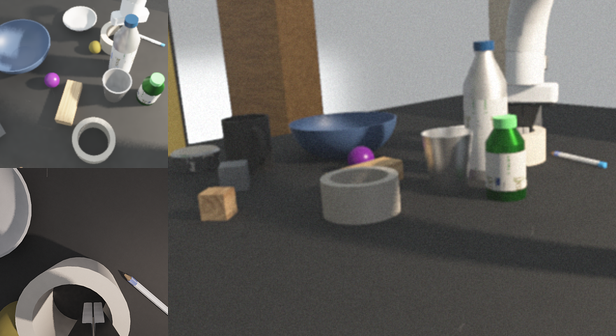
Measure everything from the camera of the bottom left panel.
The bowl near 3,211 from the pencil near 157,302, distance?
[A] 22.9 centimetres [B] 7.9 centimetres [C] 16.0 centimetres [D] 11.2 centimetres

A

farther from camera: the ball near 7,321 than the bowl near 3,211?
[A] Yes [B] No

B

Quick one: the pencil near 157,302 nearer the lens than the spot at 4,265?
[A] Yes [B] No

A

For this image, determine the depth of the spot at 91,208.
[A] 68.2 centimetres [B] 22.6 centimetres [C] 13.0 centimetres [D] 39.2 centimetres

C

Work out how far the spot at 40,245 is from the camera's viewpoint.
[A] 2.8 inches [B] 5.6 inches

B

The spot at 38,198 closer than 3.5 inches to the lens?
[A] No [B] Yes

A

